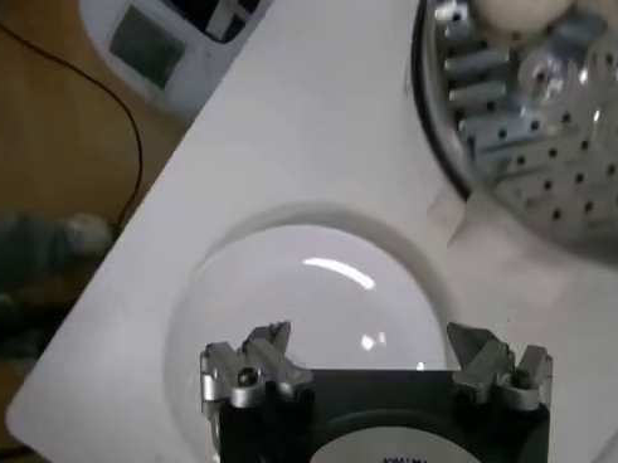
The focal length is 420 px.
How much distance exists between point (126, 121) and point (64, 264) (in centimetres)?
45.7

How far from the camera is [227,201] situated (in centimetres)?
48.6

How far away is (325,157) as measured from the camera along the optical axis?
18.43 inches

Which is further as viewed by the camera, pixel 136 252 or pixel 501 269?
pixel 136 252

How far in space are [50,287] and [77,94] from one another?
1.953 feet

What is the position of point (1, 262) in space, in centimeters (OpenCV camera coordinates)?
(-74.3, 7.5, 108.8)

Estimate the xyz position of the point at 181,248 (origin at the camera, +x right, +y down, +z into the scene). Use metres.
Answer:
(-0.145, 0.020, 0.496)

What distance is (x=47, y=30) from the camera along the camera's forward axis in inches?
49.61

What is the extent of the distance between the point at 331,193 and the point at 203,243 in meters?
0.158

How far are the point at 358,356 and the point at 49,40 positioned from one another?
1309mm

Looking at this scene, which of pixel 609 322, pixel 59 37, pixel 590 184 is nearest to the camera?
pixel 590 184

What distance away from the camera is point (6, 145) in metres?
1.311

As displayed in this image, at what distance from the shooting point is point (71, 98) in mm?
1268

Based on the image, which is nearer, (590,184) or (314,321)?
(590,184)

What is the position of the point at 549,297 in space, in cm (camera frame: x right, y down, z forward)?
(26.9, 7.4, 44.0)

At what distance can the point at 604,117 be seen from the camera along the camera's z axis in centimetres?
29.0

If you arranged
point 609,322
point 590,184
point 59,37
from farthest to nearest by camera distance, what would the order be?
point 59,37, point 609,322, point 590,184

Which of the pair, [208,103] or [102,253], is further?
[102,253]

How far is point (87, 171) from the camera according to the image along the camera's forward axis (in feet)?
4.214

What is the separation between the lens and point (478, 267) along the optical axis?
44.9 cm

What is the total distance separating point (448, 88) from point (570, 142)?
0.101 metres

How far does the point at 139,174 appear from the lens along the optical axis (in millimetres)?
1248

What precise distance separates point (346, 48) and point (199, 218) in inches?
9.92
